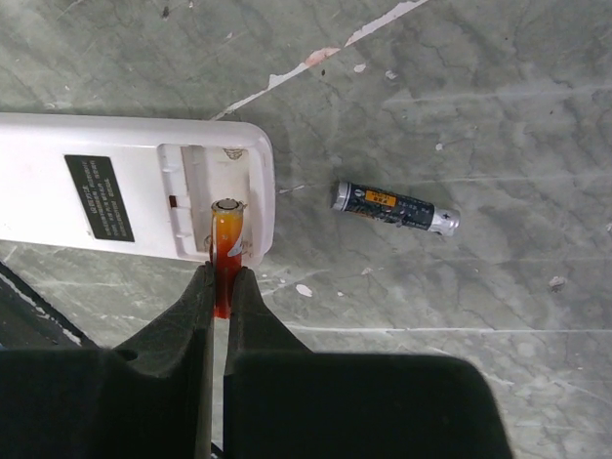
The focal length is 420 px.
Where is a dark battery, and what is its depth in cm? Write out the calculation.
Position in the image: (366, 200)
Edges: (333, 193), (458, 225)
Span in pixels = sqrt((458 - 333)^2 + (225 - 193)^2) = 129 px
True span ≈ 4.3 cm
Depth = focal length * true span / span in pixels = 420 * 4.3 / 129 = 14.0 cm
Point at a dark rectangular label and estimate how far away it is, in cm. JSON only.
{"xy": [91, 171], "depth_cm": 14.3}
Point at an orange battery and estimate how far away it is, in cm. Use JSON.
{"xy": [228, 209], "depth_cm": 13.3}
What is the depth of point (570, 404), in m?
0.197
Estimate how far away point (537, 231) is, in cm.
14.5
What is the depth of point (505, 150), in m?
0.130
